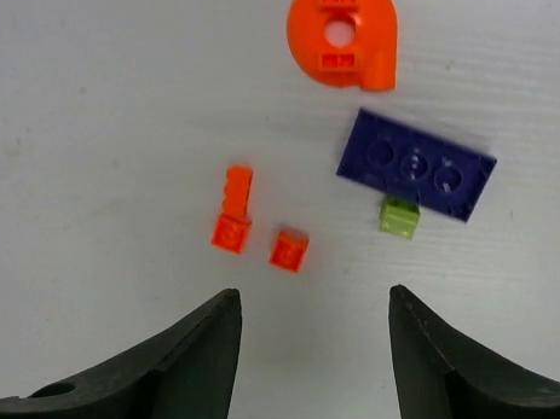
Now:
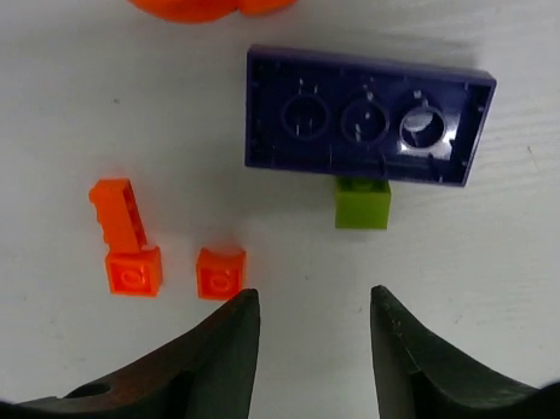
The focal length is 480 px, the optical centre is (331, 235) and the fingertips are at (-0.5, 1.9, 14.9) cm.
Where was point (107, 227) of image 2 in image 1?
[228, 196]
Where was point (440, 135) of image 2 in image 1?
[458, 186]
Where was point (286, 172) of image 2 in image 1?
[359, 185]
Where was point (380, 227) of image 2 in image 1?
[407, 238]
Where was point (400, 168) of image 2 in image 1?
[429, 201]
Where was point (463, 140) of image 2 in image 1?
[471, 192]
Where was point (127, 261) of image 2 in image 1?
[231, 223]
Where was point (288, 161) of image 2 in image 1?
[362, 178]
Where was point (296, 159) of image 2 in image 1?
[367, 179]
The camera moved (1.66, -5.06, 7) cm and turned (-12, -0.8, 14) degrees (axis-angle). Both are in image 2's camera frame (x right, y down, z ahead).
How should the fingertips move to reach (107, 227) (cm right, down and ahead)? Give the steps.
Same point in image 1: (228, 196)
Lens distortion: small
Without the rotation = (228, 196) rotated by (12, 0.8, -14) degrees = (212, 120)
Shift in y = 120 - 227 = -107 px
Pixels from centre = 120 - 235 = -115 px
Depth = (focal length * move down - pixels from centre * move ahead) / shift = (480 * (-5.06) - (-115) * 7) / (-107) = (-2428.8 - (-805)) / (-107) = -1623.8 / (-107) = 15.2 cm
Right of the camera = (x - centre x) * depth / focal length = (107 - 331) * 15.2 / 480 = -7.1 cm
Down from the camera = (y - centre y) * depth / focal length = (227 - 235) * 15.2 / 480 = -0.3 cm
From the fingertips = (right, down, depth) - fingertips = (-7.1, -0.3, 15.2) - (-0.5, 1.9, 14.9) = (-6.6, -2.2, 0.3) cm
Is that point where the fingertips would close? no
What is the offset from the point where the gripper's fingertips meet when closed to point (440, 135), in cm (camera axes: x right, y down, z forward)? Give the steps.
Same point in image 1: (458, 186)
Lens distortion: small
Without the rotation = (458, 186) rotated by (12, 0.8, -14) degrees = (443, 49)
Shift in y = 49 - 135 = -86 px
Pixels from centre = 49 - 235 = -186 px
Depth = (focal length * move down - pixels from centre * move ahead) / shift = (480 * (-5.06) - (-186) * 7) / (-86) = (-2428.8 - (-1302)) / (-86) = -1126.8 / (-86) = 13.1 cm
Right of the camera = (x - centre x) * depth / focal length = (440 - 331) * 13.1 / 480 = 3.0 cm
Down from the camera = (y - centre y) * depth / focal length = (135 - 235) * 13.1 / 480 = -2.7 cm
From the fingertips = (right, down, depth) - fingertips = (3.0, -2.7, 13.1) - (-0.5, 1.9, 14.9) = (3.5, -4.6, -1.8) cm
Is that point where the fingertips would close? no
